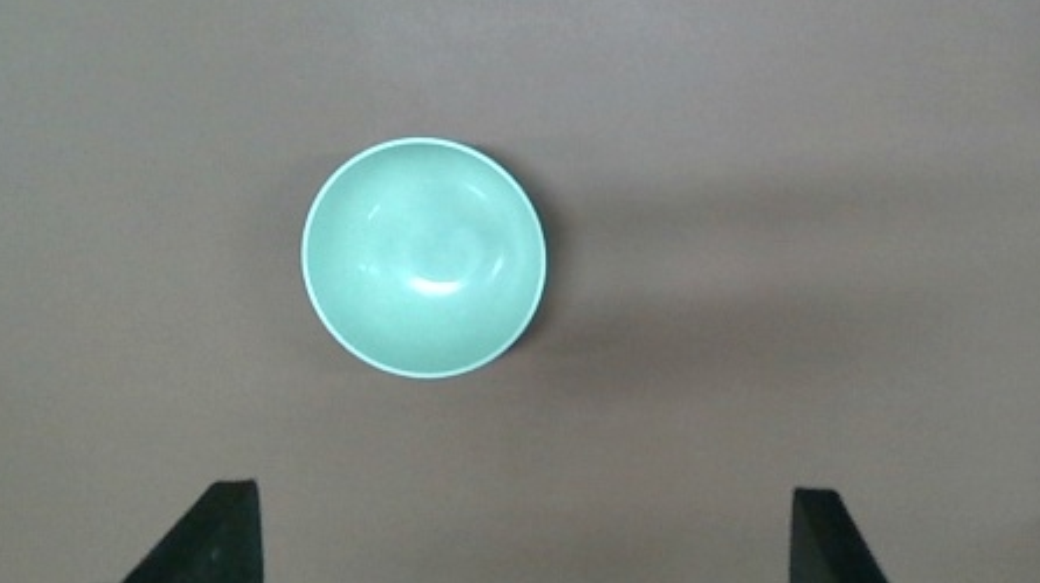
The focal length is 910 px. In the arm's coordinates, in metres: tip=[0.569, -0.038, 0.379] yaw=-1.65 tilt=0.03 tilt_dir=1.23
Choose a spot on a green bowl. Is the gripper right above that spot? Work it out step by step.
Green bowl: at (425, 243)
Spot straight below the gripper: (589, 209)
Error right in the image ≈ -0.098 m
Error up in the image ≈ -0.019 m
Image right, in the arm's axes = (cos(yaw), sin(yaw)) = (cos(-1.65), sin(-1.65)) = (-0.079, -0.997)
Image up, in the arm's axes = (-sin(yaw), cos(yaw)) = (0.997, -0.079)
Move = error right · image right + error up · image up = -0.098 · (-0.079, -0.997) + (-0.019) · (0.997, -0.079) = (-0.011, 0.099) m
Goal = tip + move = (0.569, -0.038) + (-0.011, 0.099) = (0.558, 0.061) m
Length of the move = √((-0.011)² + 0.099²) = 0.100 m
Lined up (within 0.02 m)? 0.100 ≥ 0.02, so no
